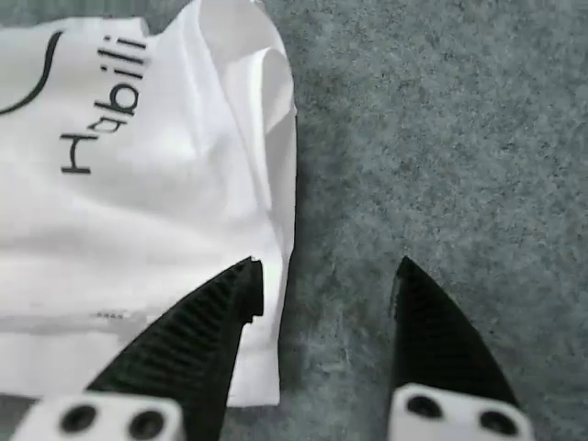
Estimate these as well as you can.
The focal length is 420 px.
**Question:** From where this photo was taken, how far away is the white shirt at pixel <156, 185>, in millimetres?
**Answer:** approximately 161 millimetres

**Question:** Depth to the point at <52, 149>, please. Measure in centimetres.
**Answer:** approximately 16.7 centimetres

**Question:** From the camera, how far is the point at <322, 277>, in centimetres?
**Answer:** approximately 17.5 centimetres

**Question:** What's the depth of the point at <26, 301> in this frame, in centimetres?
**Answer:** approximately 16.7 centimetres

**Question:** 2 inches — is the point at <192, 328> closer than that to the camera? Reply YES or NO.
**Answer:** NO

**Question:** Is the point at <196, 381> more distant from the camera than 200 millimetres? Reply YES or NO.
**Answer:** NO

